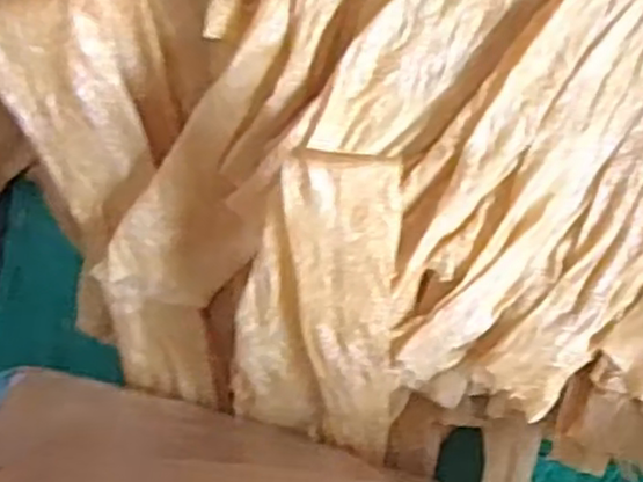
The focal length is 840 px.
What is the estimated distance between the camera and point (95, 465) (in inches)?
21.31

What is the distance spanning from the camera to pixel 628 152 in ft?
1.609

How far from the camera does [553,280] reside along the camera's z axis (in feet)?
1.645

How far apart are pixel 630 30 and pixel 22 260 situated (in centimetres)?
51.9

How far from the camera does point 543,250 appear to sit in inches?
19.75

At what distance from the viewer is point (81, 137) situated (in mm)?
542

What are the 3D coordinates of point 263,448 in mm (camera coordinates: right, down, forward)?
(-34, 138, 570)

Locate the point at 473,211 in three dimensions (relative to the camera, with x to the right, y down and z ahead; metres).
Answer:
(0.092, -0.018, 0.494)

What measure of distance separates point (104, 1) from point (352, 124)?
15.9cm

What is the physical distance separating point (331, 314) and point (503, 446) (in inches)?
7.42

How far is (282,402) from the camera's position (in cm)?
57.7

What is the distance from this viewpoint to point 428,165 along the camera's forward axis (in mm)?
495

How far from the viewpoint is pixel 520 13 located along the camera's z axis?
48.0 cm

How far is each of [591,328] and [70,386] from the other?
1.149 feet

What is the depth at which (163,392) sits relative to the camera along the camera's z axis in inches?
24.70

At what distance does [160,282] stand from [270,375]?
92mm

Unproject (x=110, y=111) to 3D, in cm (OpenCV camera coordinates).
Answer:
(-11.8, -7.6, 53.3)
